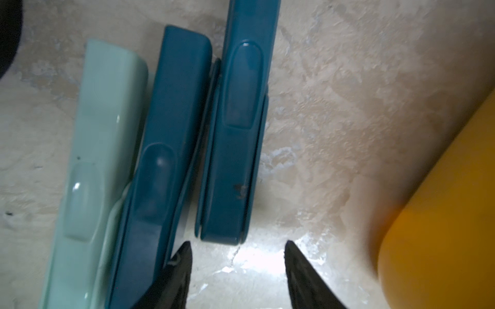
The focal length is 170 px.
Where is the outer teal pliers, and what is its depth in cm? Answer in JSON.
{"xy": [240, 150], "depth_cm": 7.8}
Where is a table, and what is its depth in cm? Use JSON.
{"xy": [335, 134], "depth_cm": 11.4}
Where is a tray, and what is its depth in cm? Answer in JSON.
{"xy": [441, 214], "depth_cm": 8.7}
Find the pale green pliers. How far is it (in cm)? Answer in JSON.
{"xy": [102, 128], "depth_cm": 7.2}
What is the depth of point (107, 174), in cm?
7.6
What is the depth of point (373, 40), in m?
0.11
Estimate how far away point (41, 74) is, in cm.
10.3
